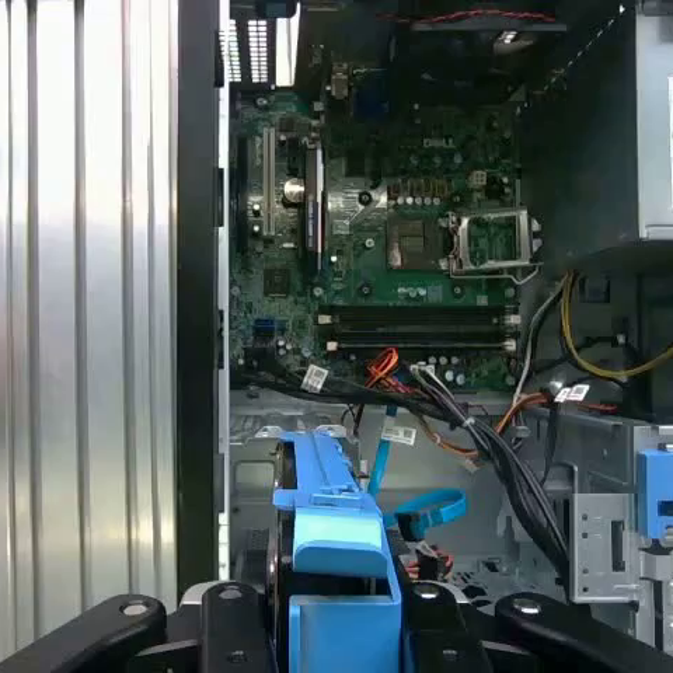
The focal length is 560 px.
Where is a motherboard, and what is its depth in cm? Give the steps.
Position in the image: (380, 232)
Opposite edges: (370, 358), (387, 113)
Apparent span = √((387 - 370)² + (358 - 113)²) = 246 px
Real span ≈ 20.2 cm
Distance = focal length · real span / apparent span = 560 · 20.2 / 246 = 46.0 cm
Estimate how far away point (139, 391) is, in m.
0.466
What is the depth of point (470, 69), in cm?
37.8
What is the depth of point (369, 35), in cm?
37.6
